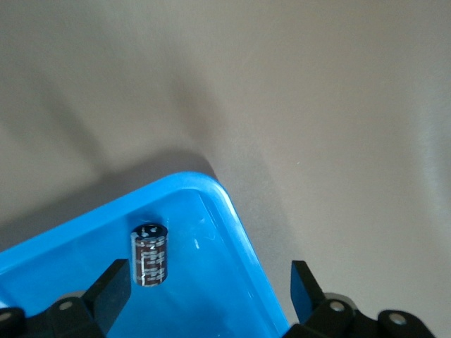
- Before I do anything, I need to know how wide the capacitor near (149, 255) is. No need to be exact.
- About 28 millimetres
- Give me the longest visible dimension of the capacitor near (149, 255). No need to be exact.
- About 52 millimetres
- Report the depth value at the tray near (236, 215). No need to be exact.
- About 226 millimetres
